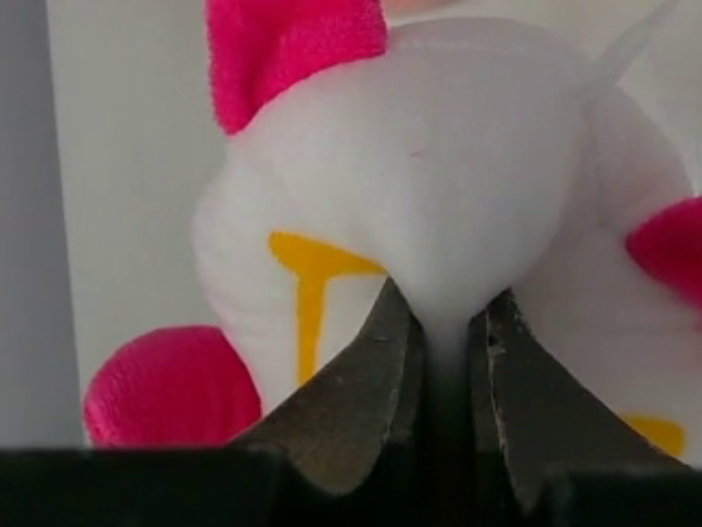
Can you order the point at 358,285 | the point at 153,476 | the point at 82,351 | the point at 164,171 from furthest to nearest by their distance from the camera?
the point at 82,351 > the point at 164,171 > the point at 358,285 > the point at 153,476

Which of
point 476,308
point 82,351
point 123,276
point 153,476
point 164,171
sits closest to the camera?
point 153,476

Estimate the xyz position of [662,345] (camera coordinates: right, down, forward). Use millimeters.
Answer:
(54, 14, 144)

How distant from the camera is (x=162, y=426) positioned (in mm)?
176

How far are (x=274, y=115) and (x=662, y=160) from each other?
70 millimetres

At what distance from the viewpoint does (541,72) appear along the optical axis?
138mm

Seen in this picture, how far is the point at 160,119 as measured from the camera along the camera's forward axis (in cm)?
59.7

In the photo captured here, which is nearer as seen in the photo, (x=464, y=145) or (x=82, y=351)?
(x=464, y=145)

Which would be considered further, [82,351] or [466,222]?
[82,351]

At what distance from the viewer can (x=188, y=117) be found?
0.567 meters

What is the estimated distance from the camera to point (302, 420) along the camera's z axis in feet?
0.281

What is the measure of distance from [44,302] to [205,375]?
67.5 centimetres

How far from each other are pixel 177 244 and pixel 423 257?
1.612ft

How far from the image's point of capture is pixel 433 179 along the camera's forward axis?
5.01 inches

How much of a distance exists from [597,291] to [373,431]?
72 mm

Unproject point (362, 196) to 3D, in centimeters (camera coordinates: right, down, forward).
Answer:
(0.2, -1.1, 13.2)

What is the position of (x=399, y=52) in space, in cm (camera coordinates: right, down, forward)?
(0.8, -3.6, 14.1)

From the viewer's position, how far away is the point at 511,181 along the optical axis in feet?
0.419

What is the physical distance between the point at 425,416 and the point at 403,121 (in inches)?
2.33

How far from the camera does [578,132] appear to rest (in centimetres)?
13.6

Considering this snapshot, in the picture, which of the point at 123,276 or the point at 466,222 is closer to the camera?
the point at 466,222

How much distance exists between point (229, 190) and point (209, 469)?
0.404 feet

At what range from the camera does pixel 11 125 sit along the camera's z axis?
783 millimetres
